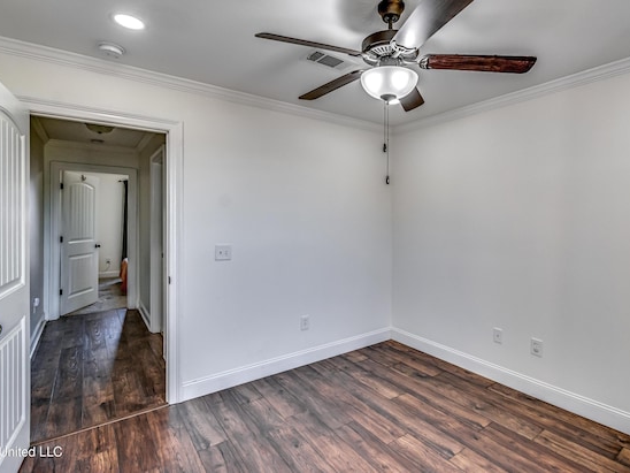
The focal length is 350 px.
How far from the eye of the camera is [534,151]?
2.65 meters

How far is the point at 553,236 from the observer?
255 centimetres

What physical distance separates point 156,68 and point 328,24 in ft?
4.38

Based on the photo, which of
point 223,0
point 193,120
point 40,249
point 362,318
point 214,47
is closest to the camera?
point 223,0

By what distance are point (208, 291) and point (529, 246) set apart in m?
2.61

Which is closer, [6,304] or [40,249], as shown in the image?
[6,304]

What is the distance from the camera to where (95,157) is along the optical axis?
5084mm

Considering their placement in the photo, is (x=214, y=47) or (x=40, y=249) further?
(x=40, y=249)

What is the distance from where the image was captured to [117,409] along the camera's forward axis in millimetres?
2651

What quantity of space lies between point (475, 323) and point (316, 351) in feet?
5.00

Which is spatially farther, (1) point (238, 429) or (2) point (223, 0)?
(1) point (238, 429)

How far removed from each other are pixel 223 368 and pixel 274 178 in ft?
5.50

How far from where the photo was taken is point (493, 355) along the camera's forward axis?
2.96 meters

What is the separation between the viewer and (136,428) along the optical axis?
240 cm

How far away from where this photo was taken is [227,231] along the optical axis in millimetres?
2927

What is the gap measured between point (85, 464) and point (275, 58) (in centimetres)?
266

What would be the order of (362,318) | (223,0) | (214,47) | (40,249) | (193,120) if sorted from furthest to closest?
(40,249) → (362,318) → (193,120) → (214,47) → (223,0)

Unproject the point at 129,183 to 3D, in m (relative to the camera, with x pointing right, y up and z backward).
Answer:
(-2.77, 0.79, -5.38)

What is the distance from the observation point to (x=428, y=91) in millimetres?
2737

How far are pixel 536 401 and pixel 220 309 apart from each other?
102 inches

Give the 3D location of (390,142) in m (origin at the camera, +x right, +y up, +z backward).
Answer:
(0.86, 1.07, -3.89)

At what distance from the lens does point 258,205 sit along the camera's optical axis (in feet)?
10.1

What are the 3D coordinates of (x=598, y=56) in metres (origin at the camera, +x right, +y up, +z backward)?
(1.78, 1.13, -2.08)
